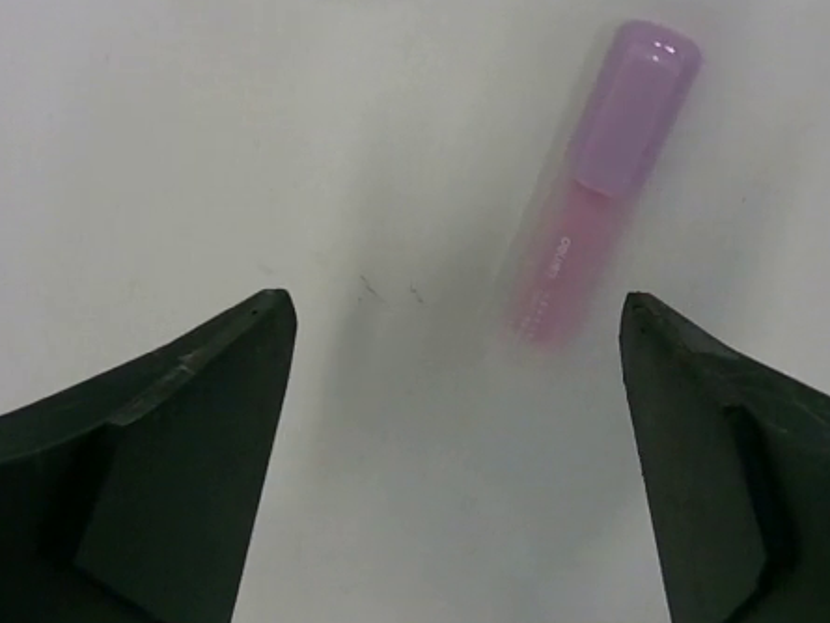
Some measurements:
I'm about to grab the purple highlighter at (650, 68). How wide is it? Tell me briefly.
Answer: The true width of the purple highlighter at (650, 68) is 2.3 cm.
